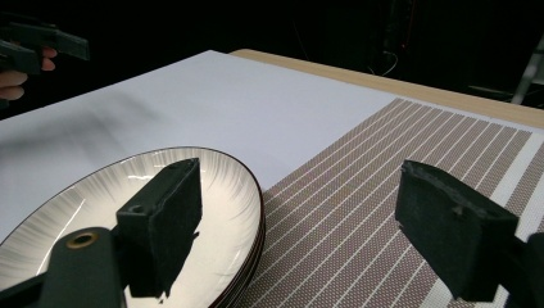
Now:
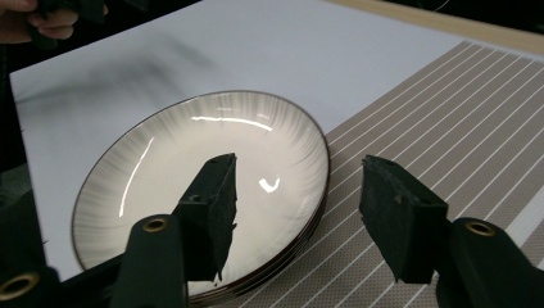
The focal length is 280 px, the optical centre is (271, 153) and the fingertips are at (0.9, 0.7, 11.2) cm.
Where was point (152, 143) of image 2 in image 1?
[85, 203]
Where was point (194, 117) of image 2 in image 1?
[136, 174]
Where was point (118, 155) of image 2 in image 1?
[45, 217]
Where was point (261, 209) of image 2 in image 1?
[196, 266]
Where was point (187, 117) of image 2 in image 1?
[130, 174]
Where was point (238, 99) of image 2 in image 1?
[181, 155]
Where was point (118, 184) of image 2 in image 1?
[40, 248]
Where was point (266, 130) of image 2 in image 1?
[208, 185]
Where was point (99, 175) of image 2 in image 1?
[17, 240]
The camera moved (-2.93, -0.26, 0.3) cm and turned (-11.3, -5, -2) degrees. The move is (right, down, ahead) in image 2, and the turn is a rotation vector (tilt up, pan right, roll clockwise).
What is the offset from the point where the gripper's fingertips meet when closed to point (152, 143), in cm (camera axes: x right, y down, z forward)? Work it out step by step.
Same point in image 1: (85, 203)
Lens distortion: small
With the camera's turn undone = (85, 203) rotated by (11.3, 5, 2) degrees = (120, 140)
Shift in x = 120 - 152 = -32 px
Pixels from centre = 120 - 271 = -151 px
Depth = (focal length * move right - pixels from centre * move ahead) / shift = (280 * (-2.93) - (-151) * 0.3) / (-32) = (-820.4 - (-45.3)) / (-32) = -775.1 / (-32) = 24.2 cm
Right of the camera = (x - centre x) * depth / focal length = (152 - 271) * 24.2 / 280 = -10.3 cm
Down from the camera = (y - centre y) * depth / focal length = (143 - 153) * 24.2 / 280 = -0.9 cm
Offset = (right, down, depth) - fingertips = (-10.3, -0.9, 24.2) - (0.9, 0.7, 11.2) = (-11.2, -1.6, 13.0) cm
Between the fingers? no
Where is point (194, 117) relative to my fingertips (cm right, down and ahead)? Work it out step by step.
Same point in image 1: (136, 174)
Lens distortion: small
With the camera's turn undone = (136, 174) rotated by (11.3, 5, 2) degrees = (165, 115)
Shift in x = 165 - 194 = -29 px
Pixels from centre = 165 - 271 = -106 px
Depth = (focal length * move right - pixels from centre * move ahead) / shift = (280 * (-2.93) - (-106) * 0.3) / (-29) = (-820.4 - (-31.8)) / (-29) = -788.6 / (-29) = 27.2 cm
Right of the camera = (x - centre x) * depth / focal length = (194 - 271) * 27.2 / 280 = -7.5 cm
Down from the camera = (y - centre y) * depth / focal length = (117 - 153) * 27.2 / 280 = -3.5 cm
Offset = (right, down, depth) - fingertips = (-7.5, -3.5, 27.2) - (0.9, 0.7, 11.2) = (-8.4, -4.2, 16.0) cm
Between the fingers? no
